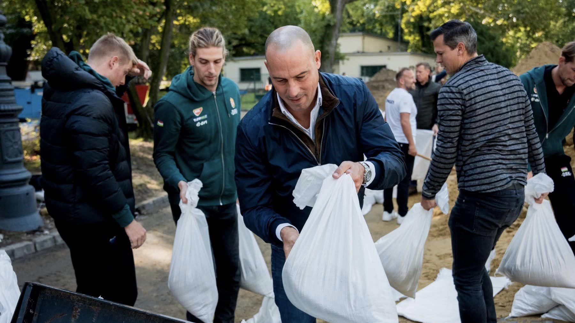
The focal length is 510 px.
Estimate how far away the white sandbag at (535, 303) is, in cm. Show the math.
Endpoints: (510, 312), (558, 304)
Real size: about 36.7 cm
Size in pixels = sqrt((558 - 510)^2 + (312 - 304)^2) = 49 px
Depth = focal length * real size / size in pixels = 510 * 36.7 / 49 = 382.0 cm
